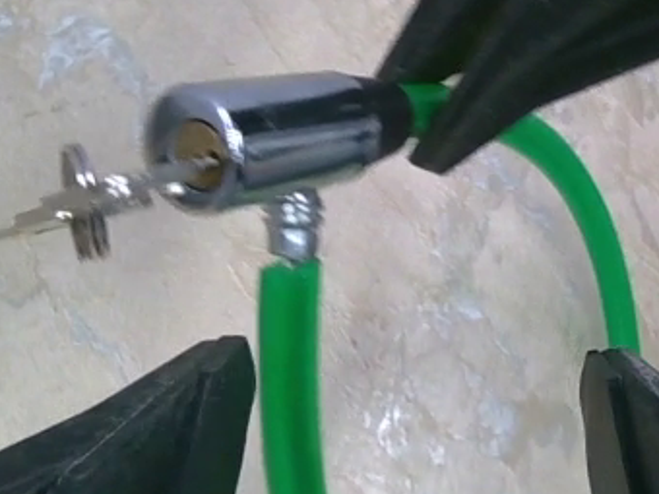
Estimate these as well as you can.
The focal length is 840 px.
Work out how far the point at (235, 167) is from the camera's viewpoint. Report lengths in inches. 5.2
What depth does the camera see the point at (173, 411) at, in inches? 4.5
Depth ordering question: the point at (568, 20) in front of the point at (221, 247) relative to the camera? Yes
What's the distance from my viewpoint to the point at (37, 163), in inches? 11.3
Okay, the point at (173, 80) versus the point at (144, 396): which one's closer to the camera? point at (144, 396)
